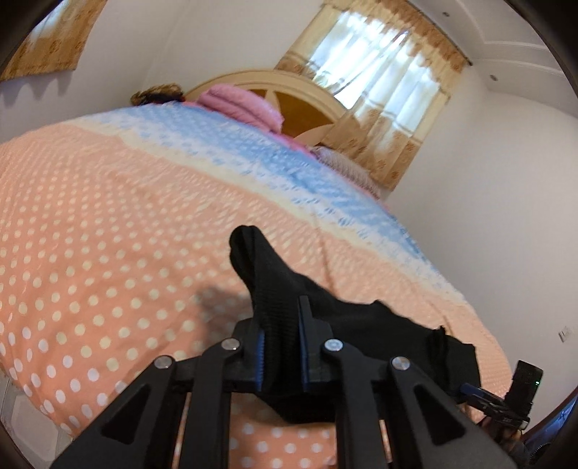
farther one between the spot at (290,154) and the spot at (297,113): The spot at (297,113).
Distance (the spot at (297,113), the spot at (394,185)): 3.3 ft.
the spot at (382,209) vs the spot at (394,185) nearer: The spot at (382,209).
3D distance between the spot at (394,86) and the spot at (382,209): 3.6 ft.
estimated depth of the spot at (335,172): 4.1 ft.
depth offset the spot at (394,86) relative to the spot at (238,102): 0.6 ft.
